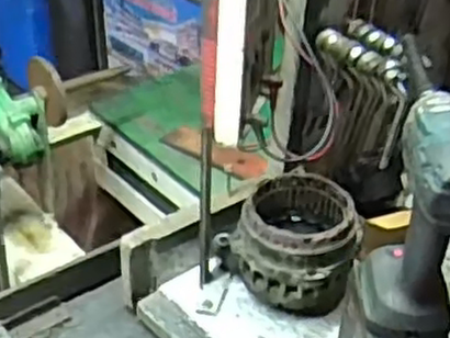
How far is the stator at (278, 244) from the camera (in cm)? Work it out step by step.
Edges: (345, 190), (255, 297)
Physical size ≈ 16.1 cm
Size in the image = √((345 − 255)² + (297 − 190)²) = 140 px
Focal length ≈ 800 px
Depth = focal length × physical size ÷ size in the image = 800 × 16.1 ÷ 140 = 92.0 cm
